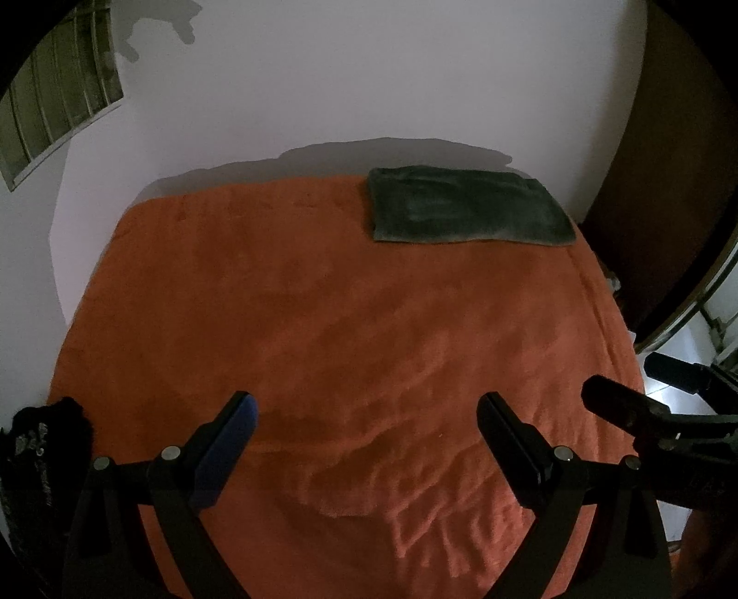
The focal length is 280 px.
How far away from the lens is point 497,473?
13.42 inches

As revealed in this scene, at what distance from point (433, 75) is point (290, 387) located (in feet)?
2.951

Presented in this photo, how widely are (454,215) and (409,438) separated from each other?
475mm

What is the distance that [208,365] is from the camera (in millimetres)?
431

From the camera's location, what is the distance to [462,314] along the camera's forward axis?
493 mm

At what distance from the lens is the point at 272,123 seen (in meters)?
0.730

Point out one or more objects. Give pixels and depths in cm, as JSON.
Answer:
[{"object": "orange blanket", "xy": [332, 323], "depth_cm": 48.4}, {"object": "white wall", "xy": [369, 69], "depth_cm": 60.2}, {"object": "folded dark green cloth", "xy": [471, 210], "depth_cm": 60.0}]

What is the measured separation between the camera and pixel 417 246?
58.5cm

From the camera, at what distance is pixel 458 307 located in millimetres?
501

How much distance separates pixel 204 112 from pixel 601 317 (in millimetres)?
1264

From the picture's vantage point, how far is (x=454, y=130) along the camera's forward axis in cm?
76.5

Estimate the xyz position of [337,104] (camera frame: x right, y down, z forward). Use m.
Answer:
(-0.086, -0.633, 0.697)

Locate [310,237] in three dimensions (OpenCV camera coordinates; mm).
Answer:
(-119, -159, 593)

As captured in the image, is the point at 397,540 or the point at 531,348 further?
the point at 531,348

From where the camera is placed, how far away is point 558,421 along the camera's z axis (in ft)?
1.217

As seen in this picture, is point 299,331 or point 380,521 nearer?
point 380,521

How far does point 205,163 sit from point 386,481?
1089mm
